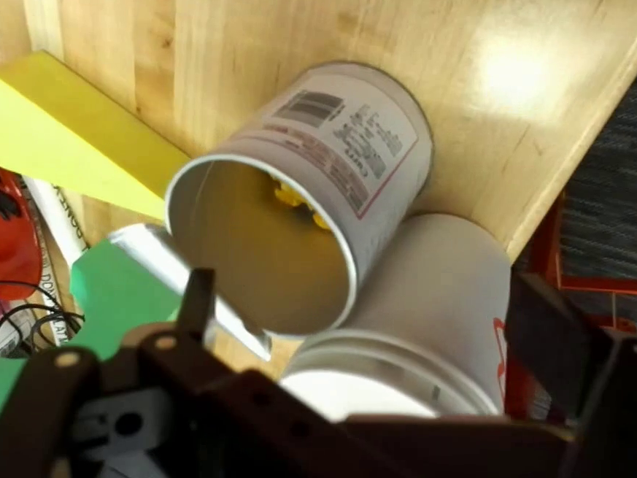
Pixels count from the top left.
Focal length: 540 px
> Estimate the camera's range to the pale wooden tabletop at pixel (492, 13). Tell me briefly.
Approximately 19.0 centimetres.
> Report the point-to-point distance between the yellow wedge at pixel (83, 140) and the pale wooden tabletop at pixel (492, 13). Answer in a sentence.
They're about 20.1 centimetres apart.
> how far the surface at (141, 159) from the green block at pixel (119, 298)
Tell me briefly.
Roughly 11.2 centimetres.
